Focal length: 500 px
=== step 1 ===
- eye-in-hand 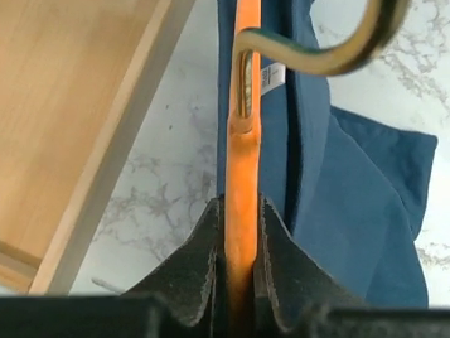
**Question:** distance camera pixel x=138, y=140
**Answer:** about 520 mm

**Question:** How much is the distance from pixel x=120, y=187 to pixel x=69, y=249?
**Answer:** about 80 mm

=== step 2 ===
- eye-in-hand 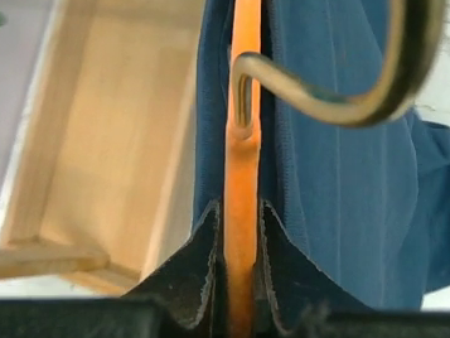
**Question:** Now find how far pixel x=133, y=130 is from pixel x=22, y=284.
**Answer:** about 265 mm

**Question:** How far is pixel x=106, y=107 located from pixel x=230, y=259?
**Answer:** about 574 mm

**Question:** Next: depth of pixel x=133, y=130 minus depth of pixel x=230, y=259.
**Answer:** about 521 mm

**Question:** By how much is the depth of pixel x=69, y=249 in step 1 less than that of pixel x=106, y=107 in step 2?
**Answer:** 174 mm

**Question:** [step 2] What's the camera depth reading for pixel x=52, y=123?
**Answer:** about 654 mm

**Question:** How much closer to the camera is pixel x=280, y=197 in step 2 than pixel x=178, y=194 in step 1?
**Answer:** 347 mm

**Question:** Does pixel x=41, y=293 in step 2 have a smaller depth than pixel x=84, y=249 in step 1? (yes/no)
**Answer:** no

